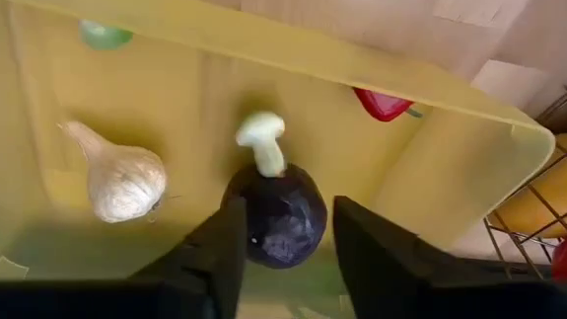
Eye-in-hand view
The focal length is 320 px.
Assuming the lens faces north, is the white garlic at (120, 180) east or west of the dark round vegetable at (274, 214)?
west
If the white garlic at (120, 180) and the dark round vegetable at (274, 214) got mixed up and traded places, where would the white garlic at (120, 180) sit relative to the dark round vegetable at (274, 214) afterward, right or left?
right
